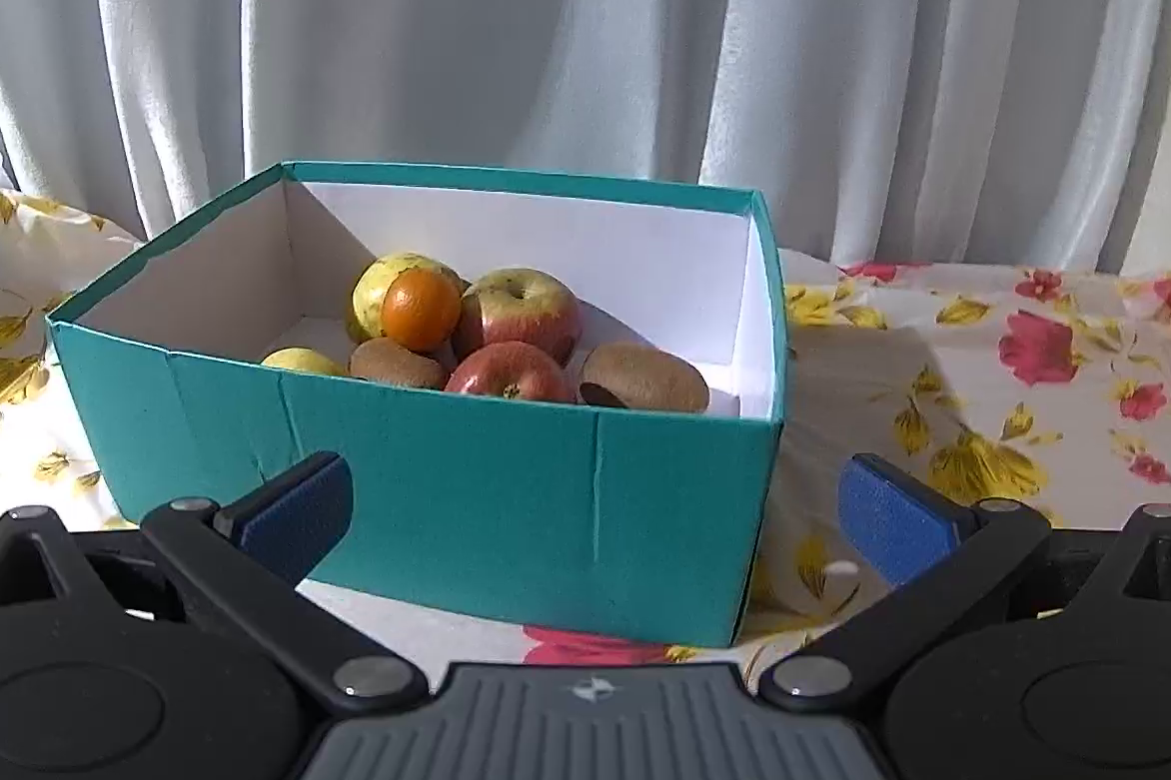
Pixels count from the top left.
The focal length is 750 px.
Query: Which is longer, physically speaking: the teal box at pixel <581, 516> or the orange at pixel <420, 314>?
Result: the teal box
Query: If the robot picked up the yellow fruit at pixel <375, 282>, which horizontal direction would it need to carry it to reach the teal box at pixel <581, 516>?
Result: right
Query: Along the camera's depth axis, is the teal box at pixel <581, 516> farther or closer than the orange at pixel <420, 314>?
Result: closer
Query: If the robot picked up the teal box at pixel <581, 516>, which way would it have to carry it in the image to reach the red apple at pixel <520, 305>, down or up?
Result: up
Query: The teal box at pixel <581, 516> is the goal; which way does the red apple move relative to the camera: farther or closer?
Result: closer
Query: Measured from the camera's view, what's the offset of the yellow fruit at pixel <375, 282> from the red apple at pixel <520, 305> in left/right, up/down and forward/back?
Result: left 8.2 cm, up 1.2 cm, forward 2.1 cm
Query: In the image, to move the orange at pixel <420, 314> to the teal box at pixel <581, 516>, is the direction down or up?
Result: down
